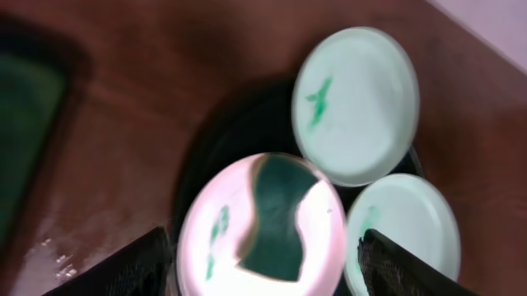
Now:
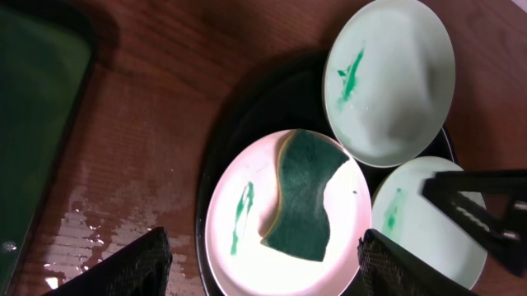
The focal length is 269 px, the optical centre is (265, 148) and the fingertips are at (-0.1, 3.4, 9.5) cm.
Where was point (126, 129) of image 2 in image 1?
[99, 158]
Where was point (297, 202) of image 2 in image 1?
[270, 224]
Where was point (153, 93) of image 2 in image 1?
[127, 121]
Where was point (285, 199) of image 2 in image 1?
[260, 221]
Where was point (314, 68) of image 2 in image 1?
[285, 94]
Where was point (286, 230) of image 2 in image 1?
[261, 253]
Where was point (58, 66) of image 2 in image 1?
[30, 98]
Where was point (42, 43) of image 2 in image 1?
[12, 76]
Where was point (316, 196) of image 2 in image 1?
[289, 218]
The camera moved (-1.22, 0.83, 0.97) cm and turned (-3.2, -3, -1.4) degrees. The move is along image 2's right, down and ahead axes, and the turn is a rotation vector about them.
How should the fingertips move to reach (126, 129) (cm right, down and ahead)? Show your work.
Match in image 1: (99, 158)
Lens distortion: small
Without the rotation = (99, 158) rotated by (3.2, 3, 1.4) degrees = (118, 139)
Shift in y = 139 - 129 = 10 px
Pixels from centre = 139 - 148 = -9 px
Depth = (focal length * move down - pixels from centre * move ahead) / shift = (269 * 0.83 - (-9) * 0.97) / 10 = (223.27 - (-8.73)) / 10 = 232 / 10 = 23.2 cm
Right of the camera ~ -12.2 cm
Down from the camera ~ -1.7 cm
Offset = (right, down, depth) - fingertips = (-12.2, -1.7, 23.2) - (-0.1, 3.4, 9.5) = (-12.1, -5.1, 13.7) cm
Would closing now pinch that exact spot? no
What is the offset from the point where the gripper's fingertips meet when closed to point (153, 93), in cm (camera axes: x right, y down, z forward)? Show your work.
Match in image 1: (127, 121)
Lens distortion: small, but the parallax is too slight for a reliable depth
Depth ~ 23.4 cm
Right of the camera ~ -9.9 cm
Down from the camera ~ -4.9 cm
Offset = (right, down, depth) - fingertips = (-9.9, -4.9, 23.4) - (-0.1, 3.4, 9.5) = (-9.8, -8.3, 13.9) cm
Would closing now pinch that exact spot? no
